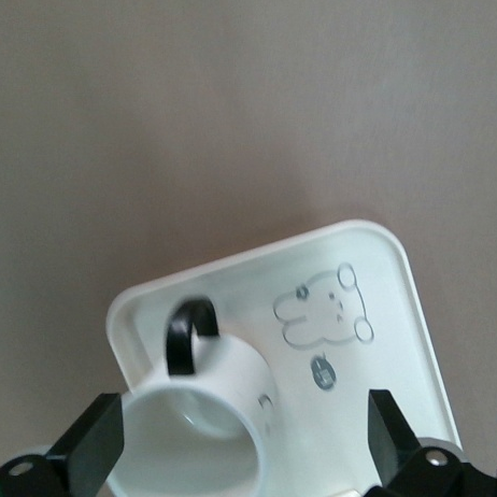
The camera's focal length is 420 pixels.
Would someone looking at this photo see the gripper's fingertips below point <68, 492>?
No.
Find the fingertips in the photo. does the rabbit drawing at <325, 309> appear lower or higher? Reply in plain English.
The rabbit drawing at <325, 309> is higher in the photo.
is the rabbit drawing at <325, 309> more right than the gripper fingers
Yes
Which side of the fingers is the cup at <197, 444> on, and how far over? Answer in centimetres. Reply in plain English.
The lateral shift required before the jaws line up with the cup at <197, 444> is 4.4 centimetres to the left.
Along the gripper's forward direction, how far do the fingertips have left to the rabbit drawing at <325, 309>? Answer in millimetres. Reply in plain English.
Along the tool axis, the rabbit drawing at <325, 309> sits beyond the tool tip by 131 millimetres.
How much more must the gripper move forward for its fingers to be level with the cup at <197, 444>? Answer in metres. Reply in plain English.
Counting only the direction the gripper points, the cup at <197, 444> is ahead of the jaw tips by 0.119 metres.
